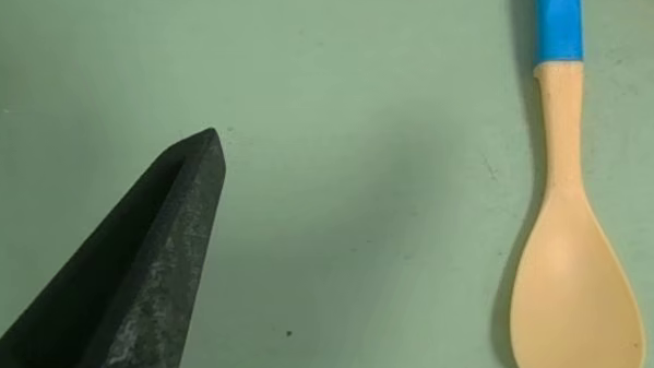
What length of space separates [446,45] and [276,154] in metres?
0.065

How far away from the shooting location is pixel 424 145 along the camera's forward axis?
223 millimetres

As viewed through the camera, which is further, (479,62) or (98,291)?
(479,62)

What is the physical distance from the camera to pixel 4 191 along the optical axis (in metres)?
0.224

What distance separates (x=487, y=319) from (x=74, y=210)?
130mm

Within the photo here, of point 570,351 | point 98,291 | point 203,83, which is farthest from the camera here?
point 203,83

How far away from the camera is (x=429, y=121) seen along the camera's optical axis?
0.735 feet

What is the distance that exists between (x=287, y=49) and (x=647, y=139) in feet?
0.401

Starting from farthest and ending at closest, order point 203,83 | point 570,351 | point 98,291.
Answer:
1. point 203,83
2. point 570,351
3. point 98,291

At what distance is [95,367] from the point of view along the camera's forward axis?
7.7 cm

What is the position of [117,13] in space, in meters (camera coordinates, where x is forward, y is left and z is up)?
(0.231, 0.065, 0.054)

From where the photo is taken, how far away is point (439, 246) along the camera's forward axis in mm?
219

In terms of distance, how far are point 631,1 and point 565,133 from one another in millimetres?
58

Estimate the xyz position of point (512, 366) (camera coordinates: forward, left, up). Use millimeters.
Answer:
(213, -58, -56)

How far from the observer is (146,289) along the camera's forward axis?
0.089 m

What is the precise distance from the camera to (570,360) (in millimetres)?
206

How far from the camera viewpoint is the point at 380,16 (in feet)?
0.752

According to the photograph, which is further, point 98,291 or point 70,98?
point 70,98

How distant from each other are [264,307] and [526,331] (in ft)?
0.260

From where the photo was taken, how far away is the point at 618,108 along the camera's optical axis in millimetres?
224

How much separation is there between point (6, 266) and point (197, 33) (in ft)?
0.295

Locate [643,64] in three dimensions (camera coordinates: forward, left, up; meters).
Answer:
(0.226, -0.108, 0.040)
